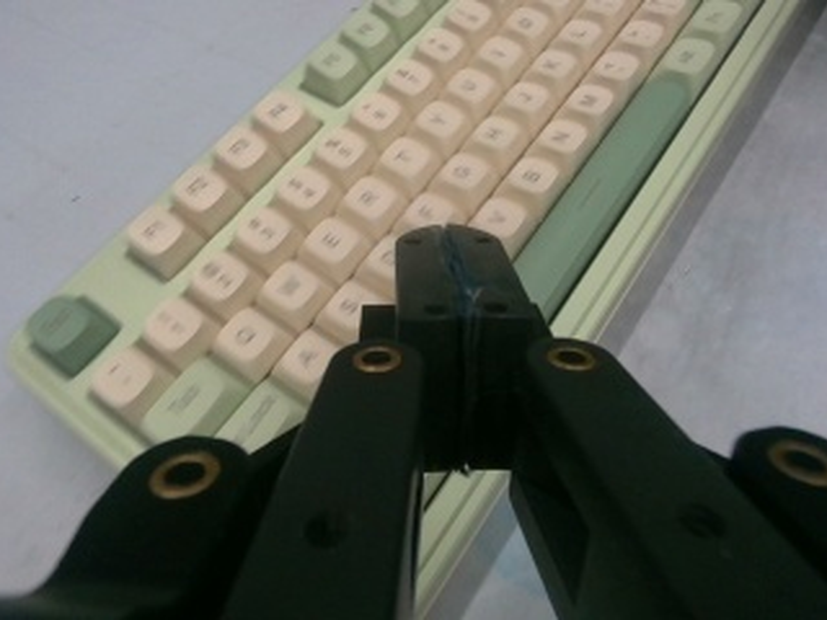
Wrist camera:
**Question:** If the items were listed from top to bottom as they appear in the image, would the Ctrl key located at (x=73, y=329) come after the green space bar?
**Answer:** Yes.

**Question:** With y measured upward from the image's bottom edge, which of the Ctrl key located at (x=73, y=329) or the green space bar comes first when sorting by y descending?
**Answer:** The green space bar.

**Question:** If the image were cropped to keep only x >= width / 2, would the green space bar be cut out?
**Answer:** No.

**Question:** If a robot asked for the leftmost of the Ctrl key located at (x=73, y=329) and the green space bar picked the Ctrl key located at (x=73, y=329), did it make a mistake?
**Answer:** No.

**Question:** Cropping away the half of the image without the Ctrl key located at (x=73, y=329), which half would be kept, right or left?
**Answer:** Left.

